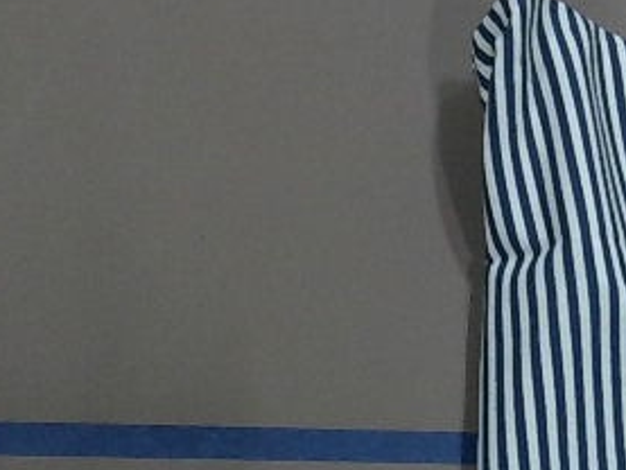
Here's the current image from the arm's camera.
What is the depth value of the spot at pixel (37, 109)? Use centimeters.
35.7 cm
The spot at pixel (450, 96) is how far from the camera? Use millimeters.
365 mm
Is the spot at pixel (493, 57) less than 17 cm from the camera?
no
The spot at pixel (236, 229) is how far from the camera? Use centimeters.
34.2 cm
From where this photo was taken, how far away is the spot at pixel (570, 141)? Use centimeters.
33.1 cm
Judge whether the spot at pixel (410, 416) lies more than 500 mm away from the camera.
no
